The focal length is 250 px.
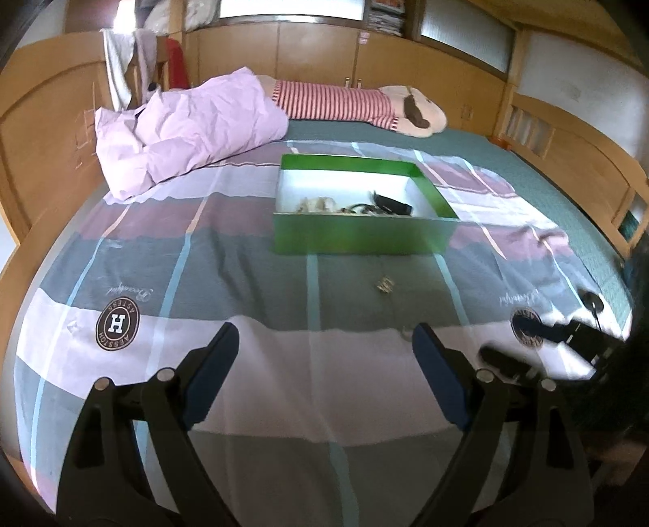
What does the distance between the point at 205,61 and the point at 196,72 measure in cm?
6.8

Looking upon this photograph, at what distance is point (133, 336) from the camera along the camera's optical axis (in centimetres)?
22.7

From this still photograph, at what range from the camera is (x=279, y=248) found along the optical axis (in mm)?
344

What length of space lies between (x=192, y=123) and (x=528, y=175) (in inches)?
55.52

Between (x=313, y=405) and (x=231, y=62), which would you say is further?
(x=231, y=62)

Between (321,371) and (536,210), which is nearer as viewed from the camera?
(321,371)

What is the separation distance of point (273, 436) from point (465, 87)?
5.605ft

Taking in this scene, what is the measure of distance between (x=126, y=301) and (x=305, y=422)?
27.7 cm

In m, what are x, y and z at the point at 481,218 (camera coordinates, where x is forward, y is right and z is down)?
(0.489, 0.361, -0.089)

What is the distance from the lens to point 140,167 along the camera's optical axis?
0.404 meters

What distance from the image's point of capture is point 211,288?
0.296 metres

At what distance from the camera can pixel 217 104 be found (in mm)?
532

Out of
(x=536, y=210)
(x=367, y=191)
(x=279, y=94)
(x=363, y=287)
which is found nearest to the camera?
(x=363, y=287)

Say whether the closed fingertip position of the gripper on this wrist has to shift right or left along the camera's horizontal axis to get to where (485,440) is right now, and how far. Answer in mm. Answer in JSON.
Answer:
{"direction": "right", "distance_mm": 43}

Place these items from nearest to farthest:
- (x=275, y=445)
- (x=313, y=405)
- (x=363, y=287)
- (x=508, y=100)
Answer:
(x=275, y=445) < (x=313, y=405) < (x=363, y=287) < (x=508, y=100)

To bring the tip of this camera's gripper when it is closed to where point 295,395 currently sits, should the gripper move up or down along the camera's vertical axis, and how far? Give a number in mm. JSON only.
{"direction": "down", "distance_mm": 101}

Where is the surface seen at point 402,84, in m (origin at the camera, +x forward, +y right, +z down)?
(1.041, 0.414, -0.914)

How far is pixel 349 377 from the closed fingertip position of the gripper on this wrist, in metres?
0.141

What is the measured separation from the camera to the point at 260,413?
0.652 ft

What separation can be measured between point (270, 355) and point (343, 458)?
0.131 meters

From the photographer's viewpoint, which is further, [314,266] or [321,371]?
[314,266]

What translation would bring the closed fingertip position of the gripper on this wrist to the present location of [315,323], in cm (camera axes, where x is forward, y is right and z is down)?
(15.0, -1.1, 4.1)

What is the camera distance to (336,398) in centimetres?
21.9

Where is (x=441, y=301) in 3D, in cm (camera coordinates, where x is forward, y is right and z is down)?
(31.6, 16.2, 6.2)

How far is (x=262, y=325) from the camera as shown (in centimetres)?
27.1

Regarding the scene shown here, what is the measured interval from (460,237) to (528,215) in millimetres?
377

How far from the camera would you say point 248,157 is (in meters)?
0.592
